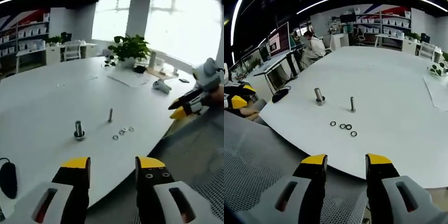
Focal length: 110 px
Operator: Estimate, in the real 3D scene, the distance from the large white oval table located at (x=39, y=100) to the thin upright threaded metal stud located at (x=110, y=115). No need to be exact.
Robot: approximately 38 cm
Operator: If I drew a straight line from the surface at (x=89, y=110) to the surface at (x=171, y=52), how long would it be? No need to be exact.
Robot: approximately 251 cm
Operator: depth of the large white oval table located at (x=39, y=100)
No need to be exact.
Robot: approximately 50 cm
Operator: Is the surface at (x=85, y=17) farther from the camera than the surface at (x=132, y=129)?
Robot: yes
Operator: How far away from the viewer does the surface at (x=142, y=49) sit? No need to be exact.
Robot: approximately 99 cm
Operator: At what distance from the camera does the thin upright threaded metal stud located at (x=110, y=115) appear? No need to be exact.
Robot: approximately 43 cm
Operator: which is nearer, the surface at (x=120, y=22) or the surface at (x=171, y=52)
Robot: the surface at (x=171, y=52)
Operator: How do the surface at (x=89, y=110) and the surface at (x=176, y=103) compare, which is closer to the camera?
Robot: the surface at (x=176, y=103)
